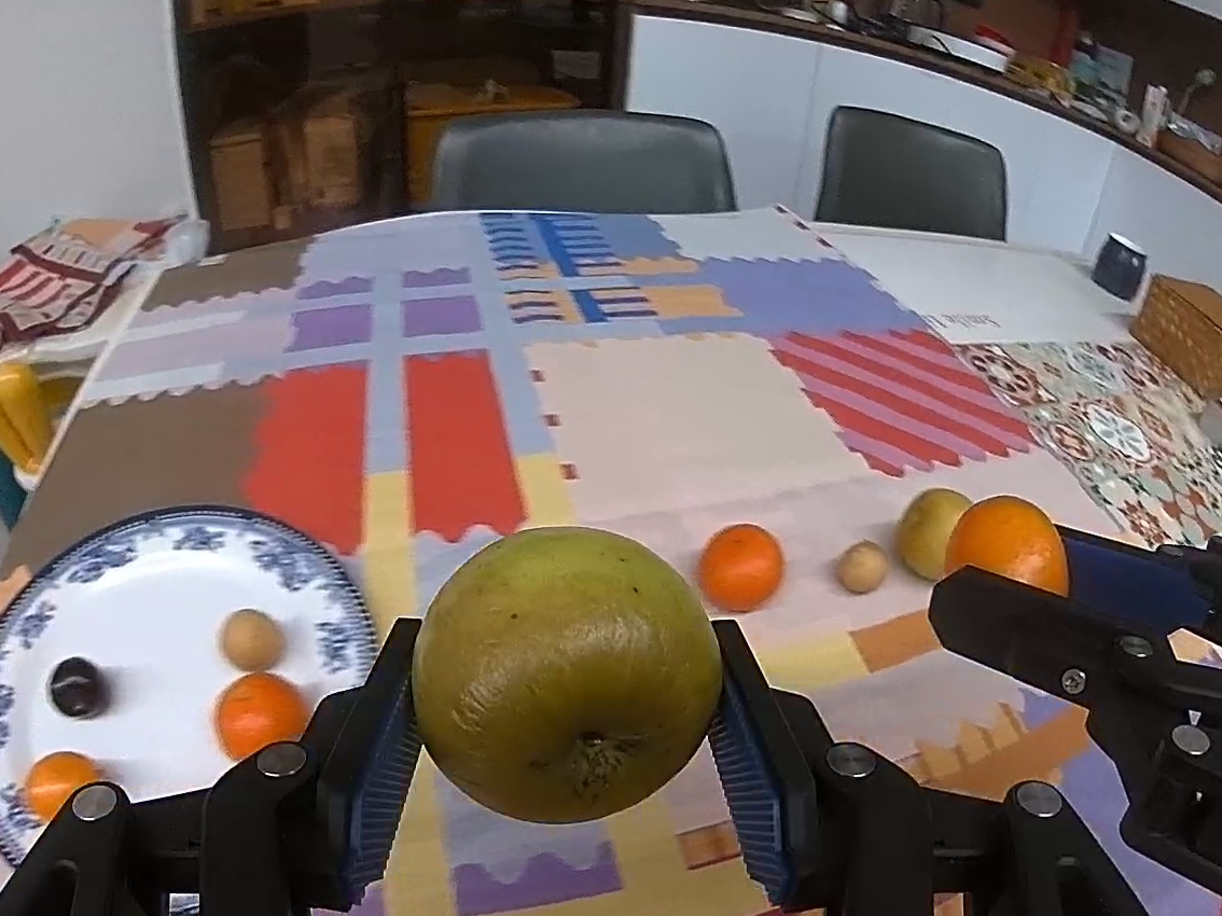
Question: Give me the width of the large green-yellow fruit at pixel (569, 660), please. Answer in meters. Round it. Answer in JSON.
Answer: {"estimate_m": 0.05}

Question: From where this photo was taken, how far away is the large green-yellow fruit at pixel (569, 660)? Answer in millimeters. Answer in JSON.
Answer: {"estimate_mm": 87}

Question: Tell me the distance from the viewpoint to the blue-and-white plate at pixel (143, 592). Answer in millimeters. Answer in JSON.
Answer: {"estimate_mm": 282}

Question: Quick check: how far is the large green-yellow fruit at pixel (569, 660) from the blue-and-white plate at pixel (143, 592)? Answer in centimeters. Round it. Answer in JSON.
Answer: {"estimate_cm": 29}

